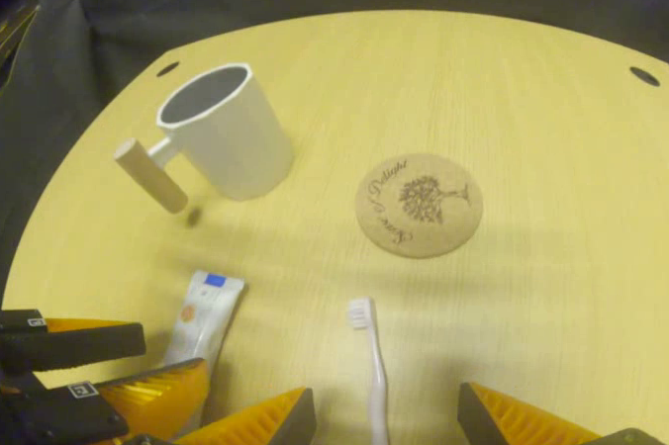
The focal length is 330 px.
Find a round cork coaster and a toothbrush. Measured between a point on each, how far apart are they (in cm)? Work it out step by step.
Round cork coaster: pixel (418, 199), depth ~ 25.2 cm
Toothbrush: pixel (360, 306), depth ~ 22.4 cm
Offset across the image ~ 10.2 cm
Depth offset = 25.2 - 22.4 = 2.8 cm
Total distance = sqrt(offset across the image**2 + depth offset**2) = sqrt(10.2**2 + 2.8**2) = 10.6 cm
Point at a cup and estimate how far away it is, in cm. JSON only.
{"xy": [215, 118], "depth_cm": 17.8}
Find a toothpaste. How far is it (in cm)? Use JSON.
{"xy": [215, 291], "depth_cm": 23.5}
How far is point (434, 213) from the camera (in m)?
0.244
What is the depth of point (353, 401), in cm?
20.0
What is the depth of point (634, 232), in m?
0.206
